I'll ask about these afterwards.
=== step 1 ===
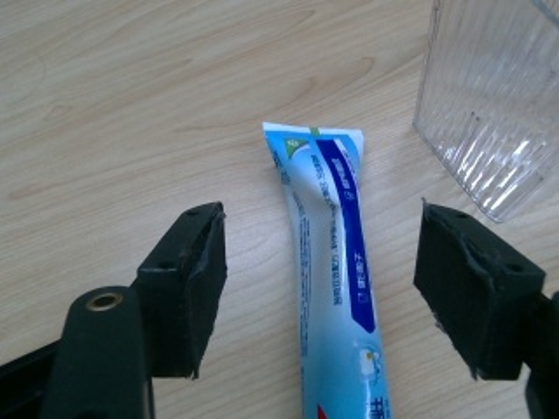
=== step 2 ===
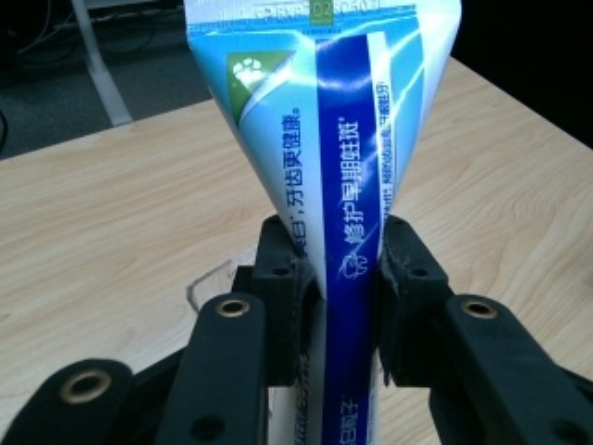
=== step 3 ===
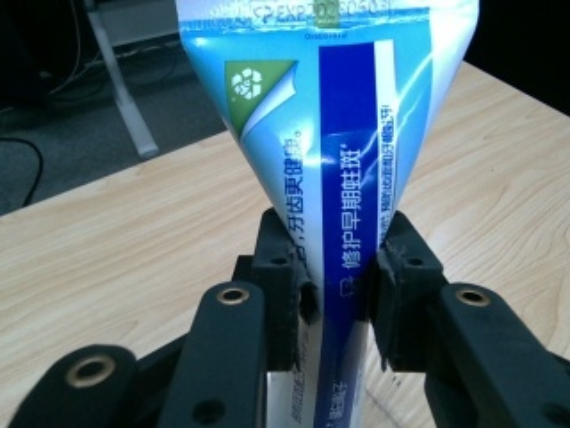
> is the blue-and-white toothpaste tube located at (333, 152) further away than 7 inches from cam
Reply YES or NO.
NO
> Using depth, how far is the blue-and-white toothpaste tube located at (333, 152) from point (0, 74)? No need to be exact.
The segment joining the blue-and-white toothpaste tube located at (333, 152) and point (0, 74) has a length of 61 inches.
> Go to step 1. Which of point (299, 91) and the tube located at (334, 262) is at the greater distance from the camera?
When point (299, 91) and the tube located at (334, 262) are compared by camera distance, the farther is point (299, 91).
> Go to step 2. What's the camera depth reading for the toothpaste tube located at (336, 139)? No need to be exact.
The z-distance from the camera to the toothpaste tube located at (336, 139) is 3 inches.
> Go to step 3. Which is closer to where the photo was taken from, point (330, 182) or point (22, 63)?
Comparing point (330, 182) and point (22, 63), the smaller distance from the camera belongs to point (330, 182).
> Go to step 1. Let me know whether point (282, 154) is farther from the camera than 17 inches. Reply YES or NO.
NO
